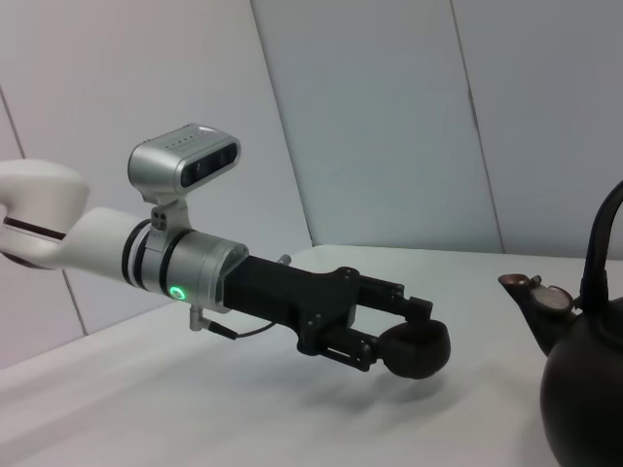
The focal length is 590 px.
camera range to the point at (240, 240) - 96.8cm.
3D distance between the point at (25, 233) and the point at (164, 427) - 19.5cm.
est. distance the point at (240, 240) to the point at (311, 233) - 14.3cm.
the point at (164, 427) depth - 48.4cm.
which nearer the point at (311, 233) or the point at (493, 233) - The point at (493, 233).
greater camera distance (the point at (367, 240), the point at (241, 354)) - The point at (367, 240).
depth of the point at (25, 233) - 48.6cm.
